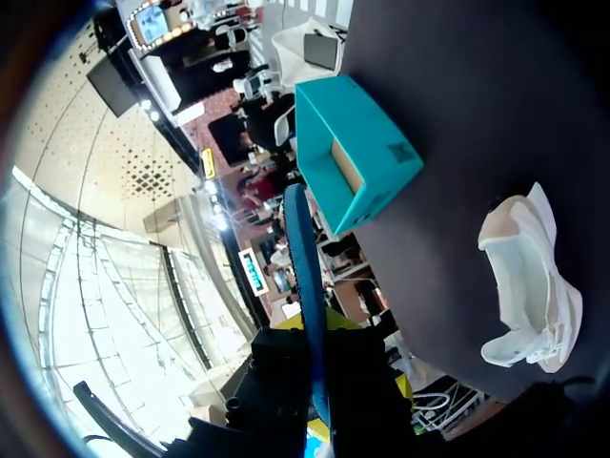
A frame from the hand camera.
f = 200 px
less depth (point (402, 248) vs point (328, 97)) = point (328, 97)
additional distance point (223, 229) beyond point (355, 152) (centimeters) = 611.3
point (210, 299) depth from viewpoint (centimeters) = 551.0
